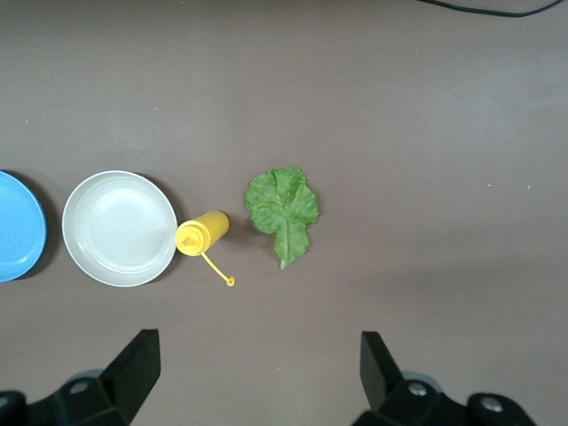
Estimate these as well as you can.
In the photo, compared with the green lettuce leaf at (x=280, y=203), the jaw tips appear lower.
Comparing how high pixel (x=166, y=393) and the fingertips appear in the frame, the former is lower.
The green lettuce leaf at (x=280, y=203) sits 16 inches from the gripper's fingertips.
